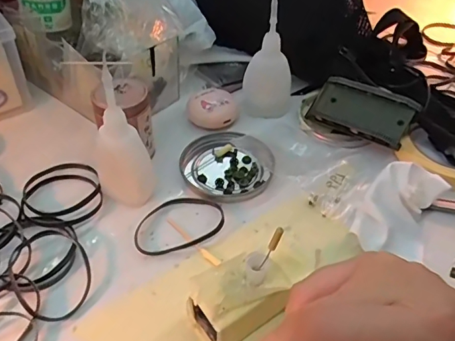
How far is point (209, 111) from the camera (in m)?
0.423
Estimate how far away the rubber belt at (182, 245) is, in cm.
34.7
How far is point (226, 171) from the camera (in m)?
0.386
